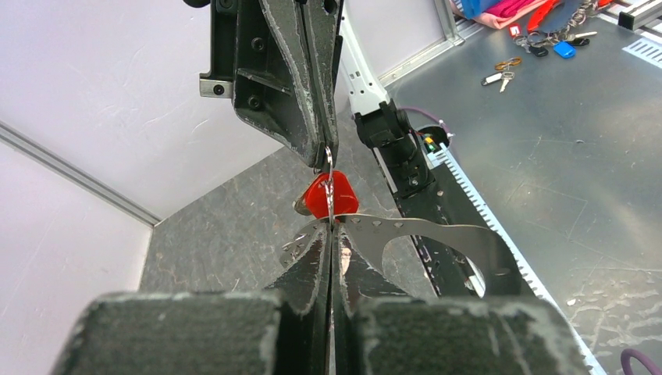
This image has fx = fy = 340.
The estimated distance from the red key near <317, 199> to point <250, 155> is 866 mm.
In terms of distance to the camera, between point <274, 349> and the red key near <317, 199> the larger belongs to the red key near <317, 199>.
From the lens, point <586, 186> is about 480 mm away.
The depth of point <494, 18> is 761 mm.
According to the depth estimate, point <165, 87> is 798 mm from the camera.
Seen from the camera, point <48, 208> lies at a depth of 799 mm.
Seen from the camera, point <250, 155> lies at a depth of 972 mm.
